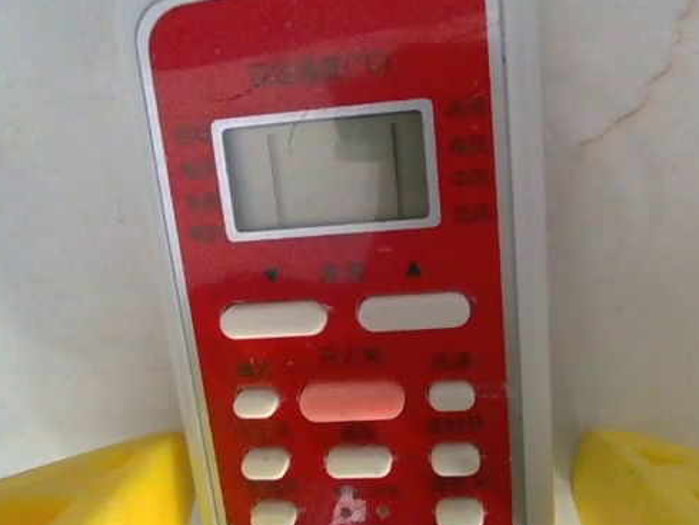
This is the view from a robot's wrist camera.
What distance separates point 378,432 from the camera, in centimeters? about 7.7 centimeters
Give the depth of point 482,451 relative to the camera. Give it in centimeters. about 7.6 centimeters
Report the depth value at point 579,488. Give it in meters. about 0.092 meters
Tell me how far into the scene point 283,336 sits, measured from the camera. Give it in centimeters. about 7.6 centimeters
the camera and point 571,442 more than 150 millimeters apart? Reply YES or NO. NO
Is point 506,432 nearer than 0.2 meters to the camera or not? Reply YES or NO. YES
